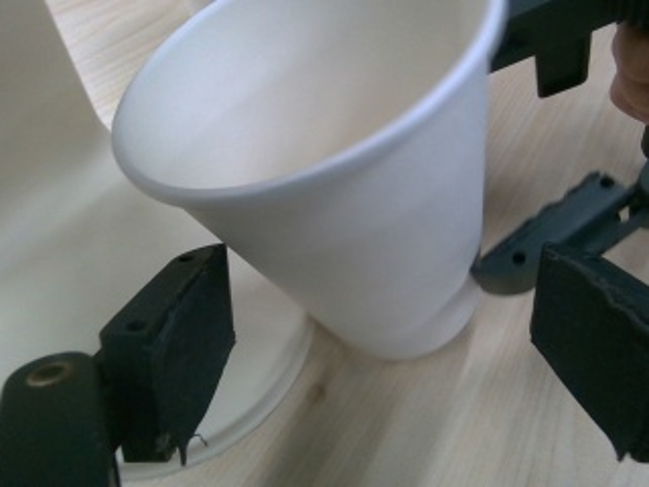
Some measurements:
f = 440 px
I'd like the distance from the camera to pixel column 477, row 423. 135 millimetres
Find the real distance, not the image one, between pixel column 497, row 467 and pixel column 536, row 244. 69 millimetres
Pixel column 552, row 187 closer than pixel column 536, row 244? No
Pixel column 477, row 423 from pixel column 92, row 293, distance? 129 millimetres
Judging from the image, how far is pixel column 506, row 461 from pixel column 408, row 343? 44 millimetres
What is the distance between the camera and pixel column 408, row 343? 135 millimetres
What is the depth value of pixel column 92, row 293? 144 millimetres
